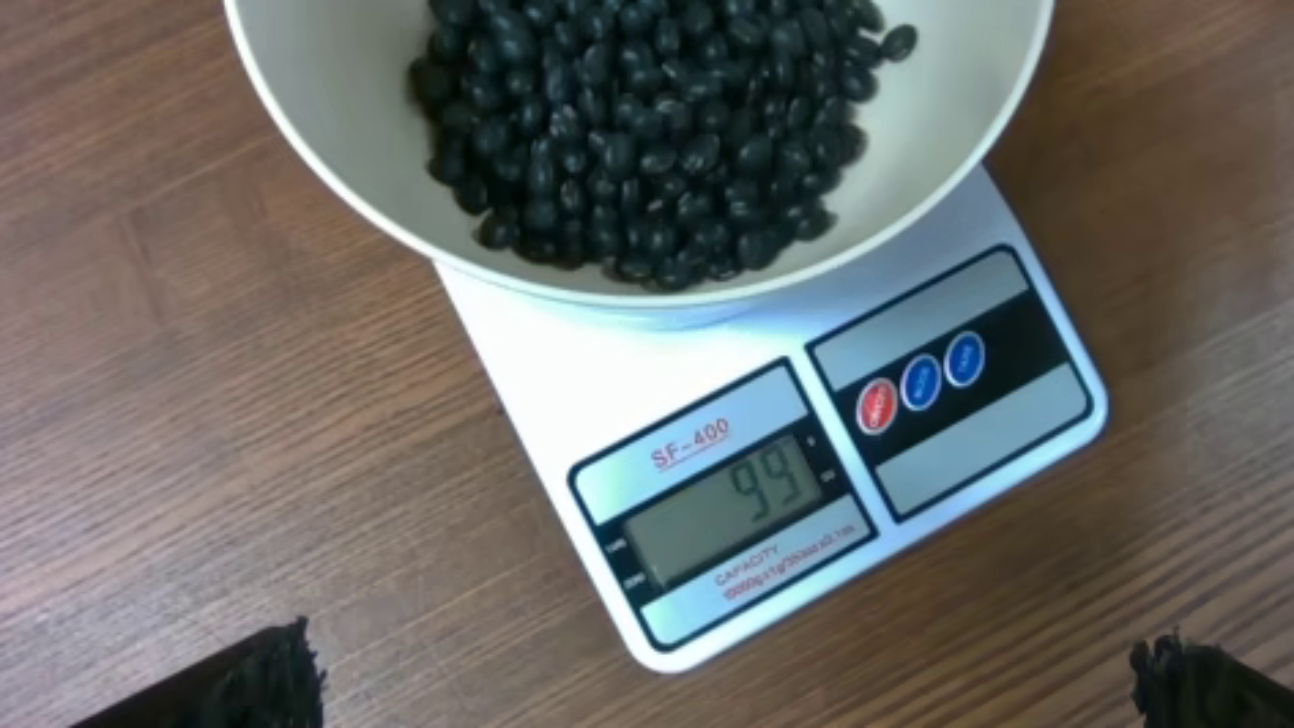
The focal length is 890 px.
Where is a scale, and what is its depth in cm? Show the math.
Pixel: (764, 444)
Endpoints: (541, 480), (1023, 239)
Size in pixels = √((1023 - 541)² + (480 - 239)²) = 539 px
Actual size ≈ 15.1 cm
Depth = focal length · actual size / size in pixels = 890 · 15.1 / 539 = 24.9 cm
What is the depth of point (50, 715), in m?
0.237
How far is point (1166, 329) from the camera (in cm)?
27.8
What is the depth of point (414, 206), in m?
0.200
